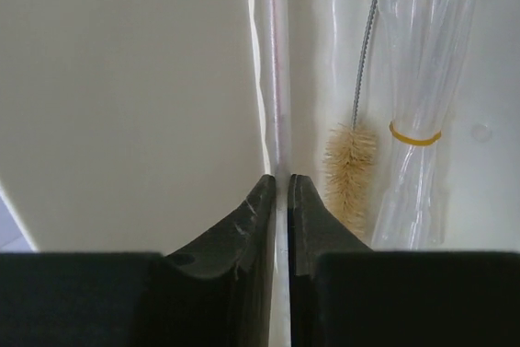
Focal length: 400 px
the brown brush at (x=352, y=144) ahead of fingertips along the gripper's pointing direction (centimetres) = 5.0
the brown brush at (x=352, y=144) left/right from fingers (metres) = 0.032 to the right
